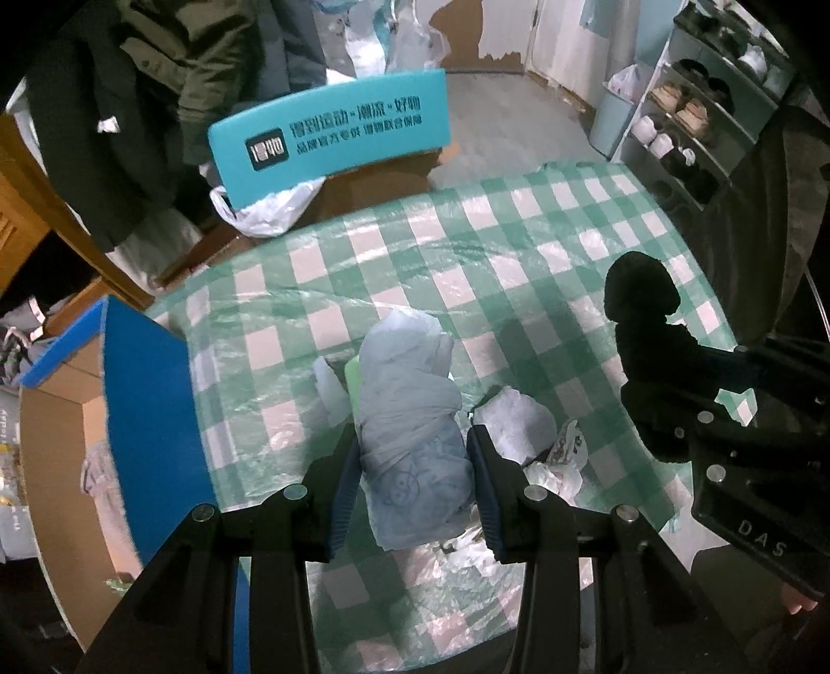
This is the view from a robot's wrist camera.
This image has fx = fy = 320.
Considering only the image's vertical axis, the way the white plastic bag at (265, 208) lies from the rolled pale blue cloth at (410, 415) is up.
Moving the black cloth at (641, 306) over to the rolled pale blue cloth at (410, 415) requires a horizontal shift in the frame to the left.
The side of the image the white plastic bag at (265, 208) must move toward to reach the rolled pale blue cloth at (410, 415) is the right.
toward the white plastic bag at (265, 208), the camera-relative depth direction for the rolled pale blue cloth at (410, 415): farther
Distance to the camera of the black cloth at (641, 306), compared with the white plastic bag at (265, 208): closer.
